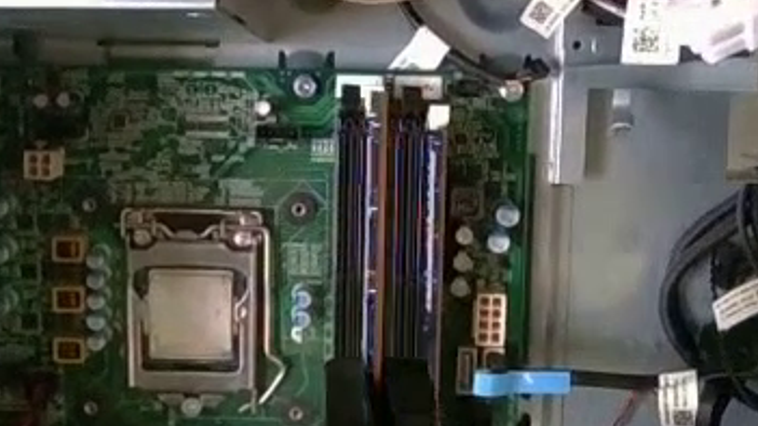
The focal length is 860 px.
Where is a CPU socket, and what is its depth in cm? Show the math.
Pixel: (195, 262)
Edges: (194, 209), (201, 392)
Apparent span = sqrt((201 - 194)^2 + (392 - 209)^2) = 183 px
Real span ≈ 6.7 cm
Distance = focal length * real span / apparent span = 860 * 6.7 / 183 = 31.5 cm
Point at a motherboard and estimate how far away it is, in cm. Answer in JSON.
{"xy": [119, 251], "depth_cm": 30.5}
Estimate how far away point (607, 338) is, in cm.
32.5
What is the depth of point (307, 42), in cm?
30.8
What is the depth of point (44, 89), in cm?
30.1
